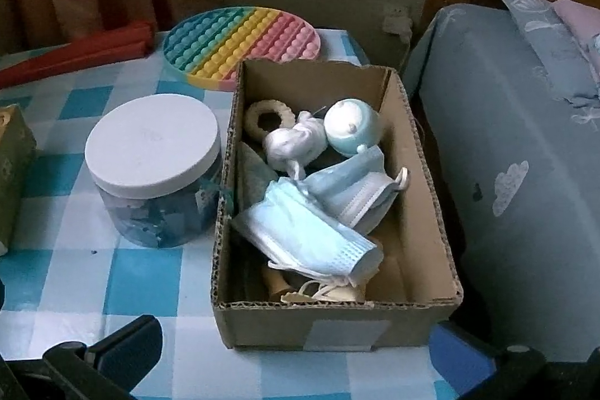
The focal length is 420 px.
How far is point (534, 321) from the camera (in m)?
0.592
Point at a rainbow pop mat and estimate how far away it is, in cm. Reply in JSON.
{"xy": [242, 44], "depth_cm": 45.4}
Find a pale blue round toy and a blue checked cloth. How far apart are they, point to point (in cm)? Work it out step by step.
Pale blue round toy: at (351, 124), depth ~ 30.2 cm
Blue checked cloth: at (99, 289), depth ~ 26.8 cm
Difference across the image ~ 21.6 cm
Depth difference = 30.2 - 26.8 = 3.4 cm
Straight-line distance = sqrt(difference across the image**2 + depth difference**2) = sqrt(21.6**2 + 3.4**2) = 21.9 cm
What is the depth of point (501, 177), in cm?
70.6
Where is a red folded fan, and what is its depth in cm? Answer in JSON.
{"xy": [60, 63], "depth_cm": 42.3}
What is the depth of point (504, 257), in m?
0.688
